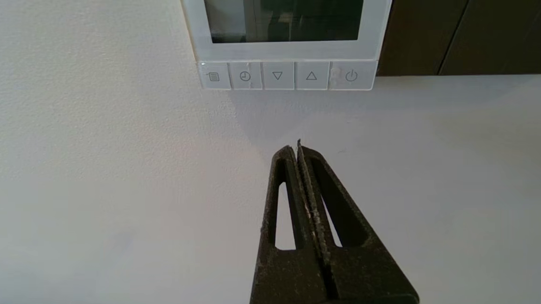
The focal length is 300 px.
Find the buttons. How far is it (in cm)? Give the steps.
Pixel: (287, 76)
Endpoints: (263, 76), (294, 76)
Span in pixels = 294 - 263 = 31 px
Actual span: about 1.5 cm
Distance = focal length * actual span / span in pixels = 300 * 1.5 / 31 = 14.5 cm
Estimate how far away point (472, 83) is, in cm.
15.6
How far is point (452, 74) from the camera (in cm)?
14.1
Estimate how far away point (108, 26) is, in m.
0.16
